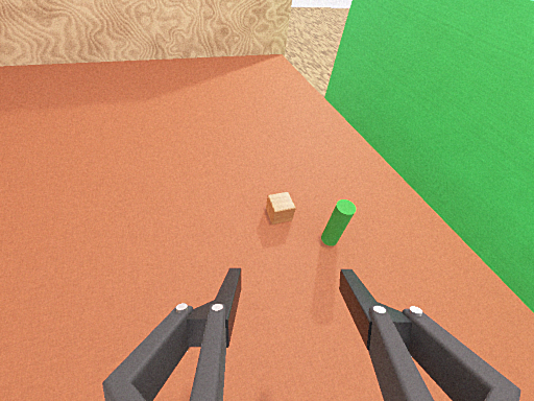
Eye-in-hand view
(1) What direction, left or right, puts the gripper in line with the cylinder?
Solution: right
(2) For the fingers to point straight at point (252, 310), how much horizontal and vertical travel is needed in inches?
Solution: 1.3 to the left, 4.9 down
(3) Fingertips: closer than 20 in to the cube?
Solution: Yep
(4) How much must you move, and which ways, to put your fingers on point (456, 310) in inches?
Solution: 9.3 to the right, 5.6 down, 6.9 forward
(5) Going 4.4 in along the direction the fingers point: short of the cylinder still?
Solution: Yep
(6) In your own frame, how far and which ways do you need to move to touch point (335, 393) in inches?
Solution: 2.2 to the right, 7.1 down, 3.5 forward
